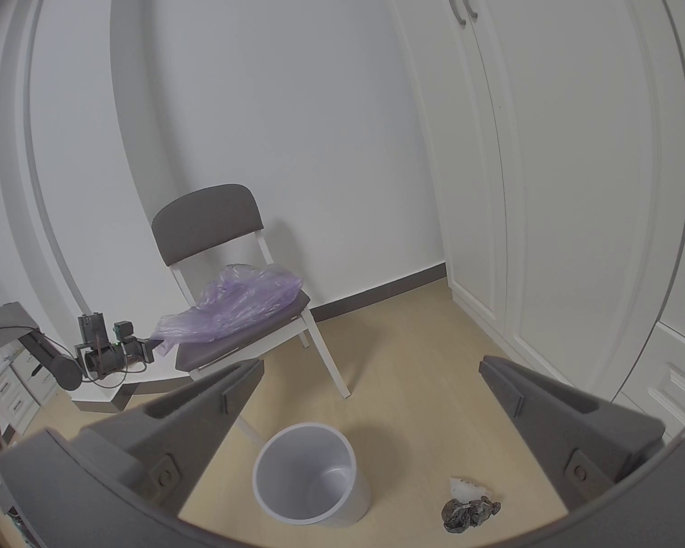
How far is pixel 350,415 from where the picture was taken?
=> Around 742 mm
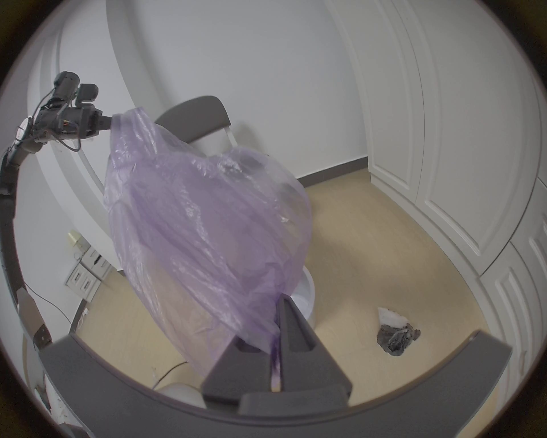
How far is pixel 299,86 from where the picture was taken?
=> Around 677 mm
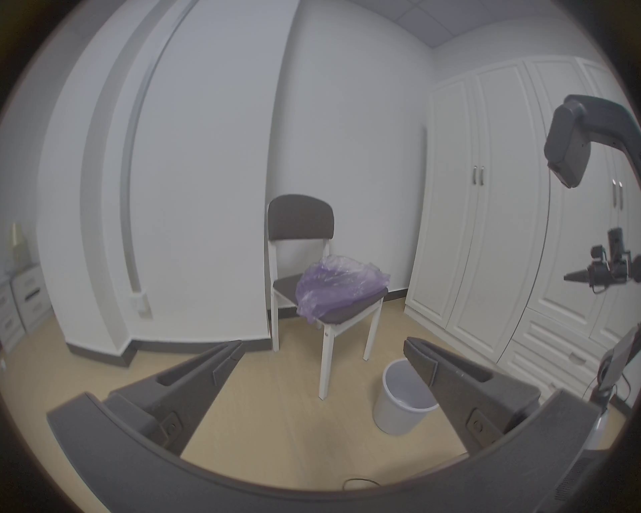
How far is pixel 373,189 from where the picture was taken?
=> Around 1149 mm
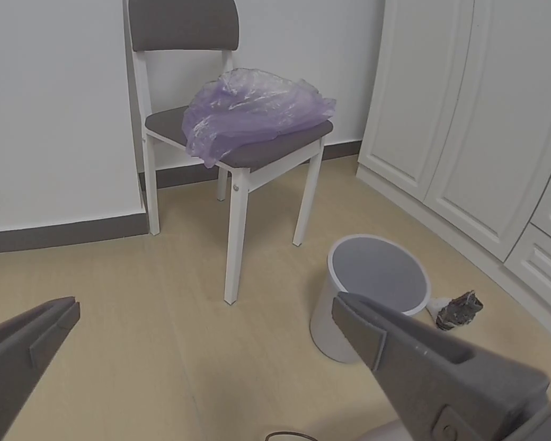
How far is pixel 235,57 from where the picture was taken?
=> Around 958 mm
